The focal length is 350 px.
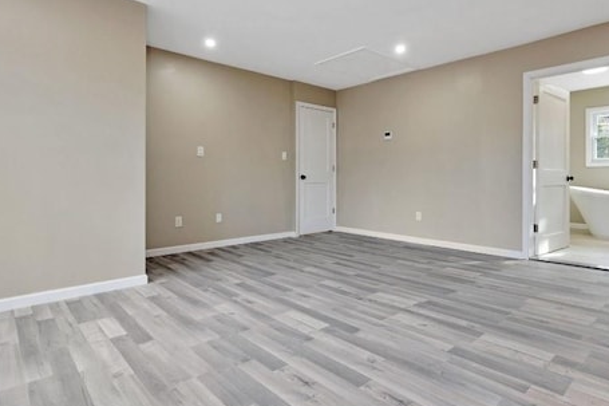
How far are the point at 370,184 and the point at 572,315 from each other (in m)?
3.61

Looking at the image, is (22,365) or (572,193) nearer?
(22,365)

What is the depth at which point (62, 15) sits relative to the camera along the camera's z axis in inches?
109

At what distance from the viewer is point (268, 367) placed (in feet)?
6.11

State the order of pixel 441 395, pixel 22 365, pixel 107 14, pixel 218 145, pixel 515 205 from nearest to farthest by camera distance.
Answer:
pixel 441 395 < pixel 22 365 < pixel 107 14 < pixel 515 205 < pixel 218 145

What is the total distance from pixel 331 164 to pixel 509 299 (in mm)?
3998

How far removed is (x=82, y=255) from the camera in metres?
2.99

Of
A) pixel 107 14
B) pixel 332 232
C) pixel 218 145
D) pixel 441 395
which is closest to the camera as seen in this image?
pixel 441 395

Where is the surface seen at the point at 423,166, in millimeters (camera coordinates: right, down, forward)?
(1766, -551, 5049)

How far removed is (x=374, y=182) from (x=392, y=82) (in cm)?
164

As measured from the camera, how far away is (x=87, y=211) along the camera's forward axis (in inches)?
118

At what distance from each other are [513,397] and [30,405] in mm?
2096

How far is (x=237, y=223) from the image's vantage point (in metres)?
5.19

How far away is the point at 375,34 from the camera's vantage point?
3740mm

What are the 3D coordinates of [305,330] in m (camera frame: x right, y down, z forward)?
(0.01, 0.80, 2.29)

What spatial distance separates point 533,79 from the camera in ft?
12.9

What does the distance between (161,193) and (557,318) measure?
4168 mm

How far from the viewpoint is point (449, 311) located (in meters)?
2.55

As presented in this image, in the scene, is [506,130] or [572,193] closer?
[506,130]

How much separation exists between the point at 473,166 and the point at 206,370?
404 cm

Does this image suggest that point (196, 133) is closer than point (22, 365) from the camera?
No

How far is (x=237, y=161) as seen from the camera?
5134mm

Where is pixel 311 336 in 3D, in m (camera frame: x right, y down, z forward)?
(0.05, 0.81, 2.20)
